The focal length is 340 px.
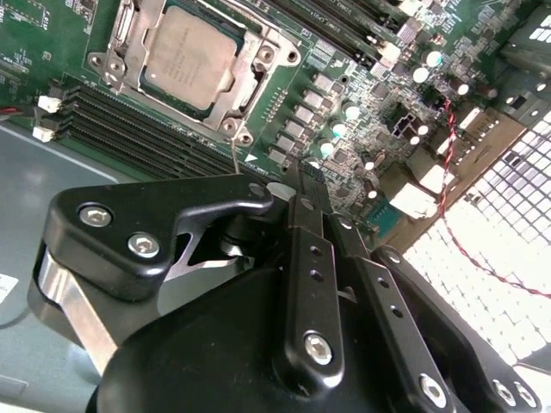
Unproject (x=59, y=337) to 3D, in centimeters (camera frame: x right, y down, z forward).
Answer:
(-8.7, 5.4, 13.6)

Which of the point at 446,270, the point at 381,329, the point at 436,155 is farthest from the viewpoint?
the point at 436,155

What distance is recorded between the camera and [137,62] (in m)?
0.182

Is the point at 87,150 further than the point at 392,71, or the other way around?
the point at 87,150

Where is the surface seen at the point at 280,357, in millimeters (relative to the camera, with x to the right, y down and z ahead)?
(1, 28, 63)

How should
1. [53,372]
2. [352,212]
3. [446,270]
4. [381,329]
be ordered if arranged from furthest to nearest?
[352,212] → [446,270] → [53,372] → [381,329]

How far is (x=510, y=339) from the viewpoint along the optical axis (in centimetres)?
13.4

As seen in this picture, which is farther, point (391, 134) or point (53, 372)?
point (391, 134)

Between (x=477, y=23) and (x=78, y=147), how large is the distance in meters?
0.243

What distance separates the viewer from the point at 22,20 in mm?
179

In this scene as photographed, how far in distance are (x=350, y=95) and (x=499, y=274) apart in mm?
119

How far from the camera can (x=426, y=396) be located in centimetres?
6.2

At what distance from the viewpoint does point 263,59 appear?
0.180 metres

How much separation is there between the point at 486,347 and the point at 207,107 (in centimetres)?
16.9

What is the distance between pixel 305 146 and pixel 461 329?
143 millimetres

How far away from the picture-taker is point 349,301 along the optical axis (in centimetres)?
9.1

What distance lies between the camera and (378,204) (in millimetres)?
235

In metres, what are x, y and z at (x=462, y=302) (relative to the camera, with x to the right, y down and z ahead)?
(0.089, 0.046, 0.160)

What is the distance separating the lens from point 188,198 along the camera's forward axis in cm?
9.6

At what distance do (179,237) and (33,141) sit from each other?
17.3 centimetres

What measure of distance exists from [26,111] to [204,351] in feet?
0.628

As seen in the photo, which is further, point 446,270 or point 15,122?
point 15,122

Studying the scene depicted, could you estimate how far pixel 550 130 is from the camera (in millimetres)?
159
